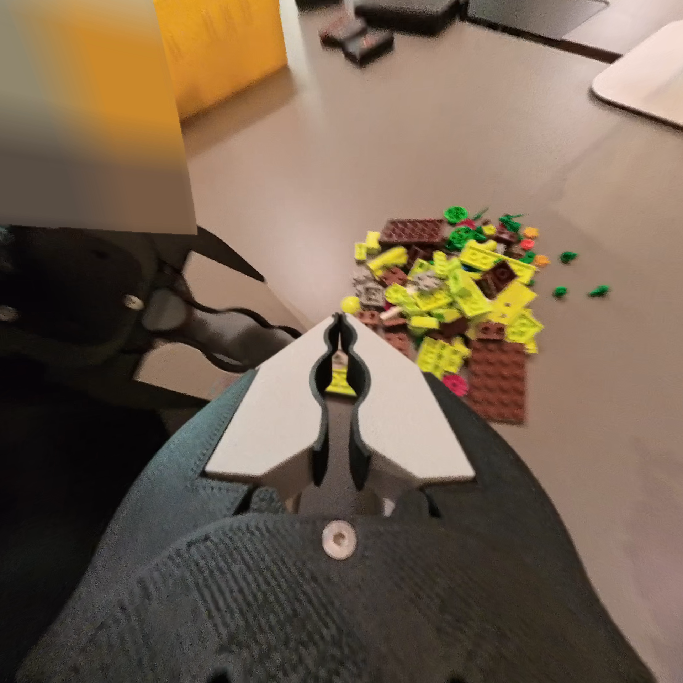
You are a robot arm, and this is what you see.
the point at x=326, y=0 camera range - 44.7 cm
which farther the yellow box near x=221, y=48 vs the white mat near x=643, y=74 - the yellow box
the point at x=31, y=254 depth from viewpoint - 11.5 cm
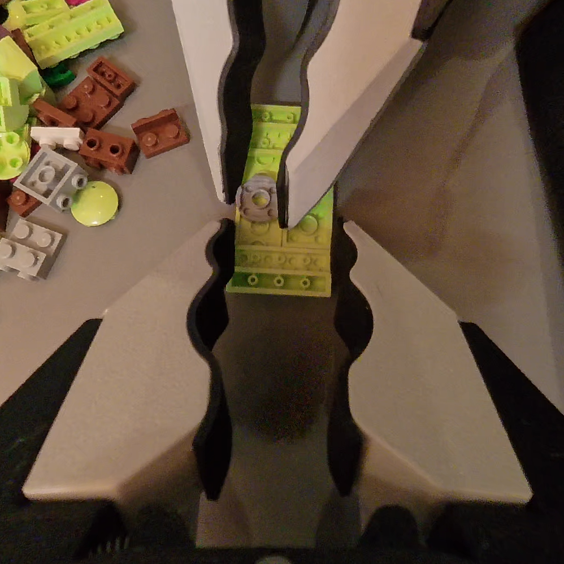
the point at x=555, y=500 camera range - 6.3 cm
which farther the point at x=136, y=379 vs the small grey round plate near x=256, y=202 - the small grey round plate near x=256, y=202
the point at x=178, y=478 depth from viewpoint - 6.8 cm
